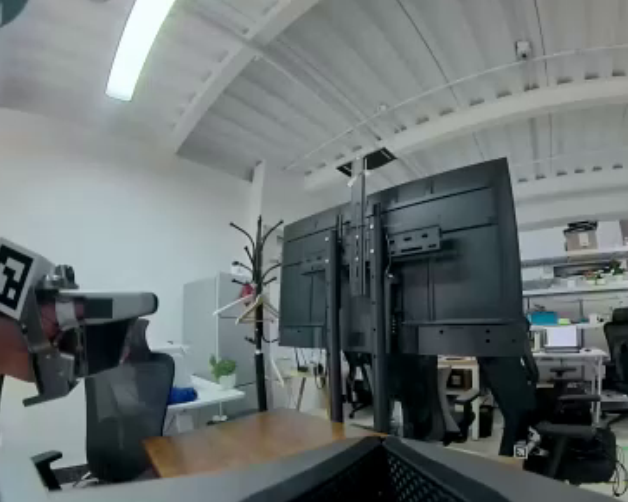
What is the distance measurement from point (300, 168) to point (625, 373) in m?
3.835

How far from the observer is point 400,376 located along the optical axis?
1.219 m

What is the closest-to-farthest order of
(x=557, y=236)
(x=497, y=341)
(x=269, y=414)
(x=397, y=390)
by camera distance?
(x=497, y=341)
(x=269, y=414)
(x=397, y=390)
(x=557, y=236)

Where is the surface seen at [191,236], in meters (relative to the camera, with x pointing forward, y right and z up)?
(2.423, -1.113, 0.160)

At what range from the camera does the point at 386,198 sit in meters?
1.046

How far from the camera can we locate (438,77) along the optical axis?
5.584 ft

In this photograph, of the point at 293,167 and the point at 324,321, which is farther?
the point at 293,167

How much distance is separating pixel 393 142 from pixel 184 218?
199.2 cm

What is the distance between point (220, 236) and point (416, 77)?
2137 millimetres

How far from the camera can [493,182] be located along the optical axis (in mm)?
729

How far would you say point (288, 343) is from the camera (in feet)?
4.103

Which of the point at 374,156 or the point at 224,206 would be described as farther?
the point at 224,206

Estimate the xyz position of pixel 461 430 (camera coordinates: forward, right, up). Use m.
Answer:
(1.004, 0.751, -0.939)

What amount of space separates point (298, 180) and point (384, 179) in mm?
1004

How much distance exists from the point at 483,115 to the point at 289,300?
201.0 centimetres

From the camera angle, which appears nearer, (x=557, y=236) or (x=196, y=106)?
(x=196, y=106)

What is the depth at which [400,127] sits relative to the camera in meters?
2.288

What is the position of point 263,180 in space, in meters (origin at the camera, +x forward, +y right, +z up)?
(2.866, -0.532, 0.736)

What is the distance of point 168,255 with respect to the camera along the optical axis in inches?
88.02

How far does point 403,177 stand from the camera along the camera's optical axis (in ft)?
9.764

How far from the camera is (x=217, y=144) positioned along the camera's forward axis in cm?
269.9

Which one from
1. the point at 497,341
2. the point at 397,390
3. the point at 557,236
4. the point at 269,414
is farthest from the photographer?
the point at 557,236

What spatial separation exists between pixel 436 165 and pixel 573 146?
4.775 ft
